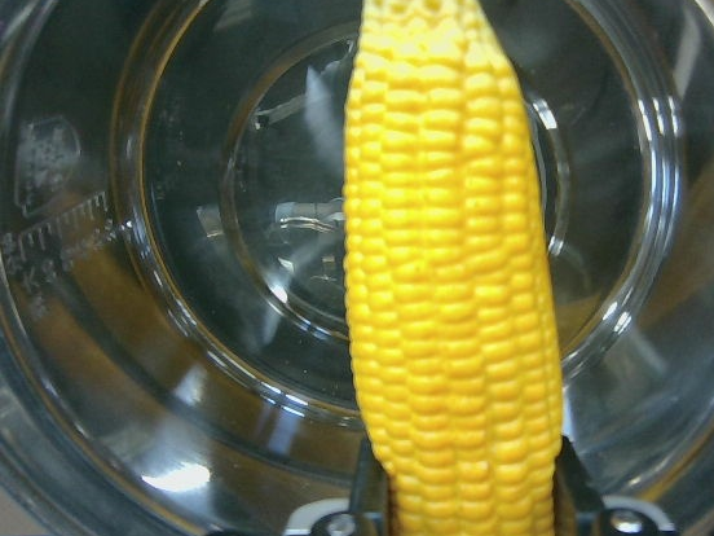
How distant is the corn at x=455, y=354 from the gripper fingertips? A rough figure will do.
5 cm.

